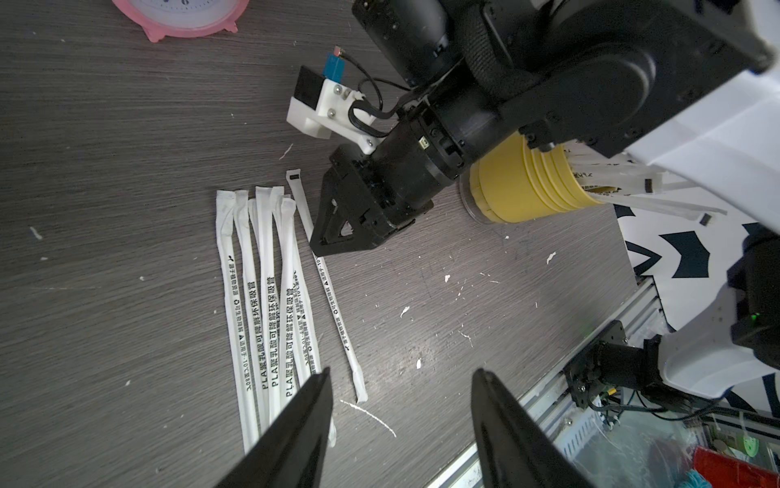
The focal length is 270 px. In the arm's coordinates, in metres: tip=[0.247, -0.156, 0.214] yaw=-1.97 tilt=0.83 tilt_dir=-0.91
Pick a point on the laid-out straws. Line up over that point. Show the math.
Laid-out straws: pixel (261, 296)
Where the gripper would land: (301, 334)
Gap right in the picture ≈ -0.039 m
Gap up in the picture ≈ 0.033 m
Picture right, in the arm's axes = (cos(yaw), sin(yaw)) = (cos(-1.97), sin(-1.97)) = (-0.389, -0.921)
Picture up, in the arm's axes = (-sin(yaw), cos(yaw)) = (0.921, -0.389)
Move = gap right × picture right + gap up × picture up = -0.039 × (-0.389, -0.921) + 0.033 × (0.921, -0.389) = (0.046, 0.023) m
New position = tip + move = (0.247, -0.156) + (0.046, 0.023) = (0.293, -0.133) m
Distance to move = √(0.046² + 0.023²) = 0.051 m
Lined up before the move (within 0.02 m)? 0.051 ≥ 0.02, so no
